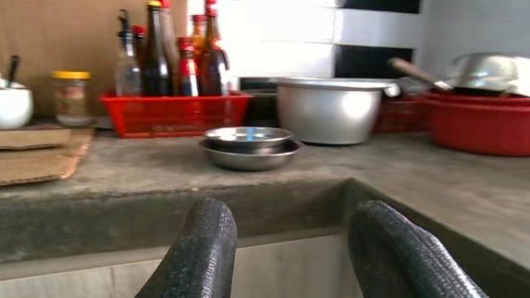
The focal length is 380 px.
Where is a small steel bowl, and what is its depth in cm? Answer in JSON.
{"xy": [248, 161], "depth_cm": 53.2}
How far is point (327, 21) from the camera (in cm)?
105.1
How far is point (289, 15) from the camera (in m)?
1.01
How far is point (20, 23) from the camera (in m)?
0.84
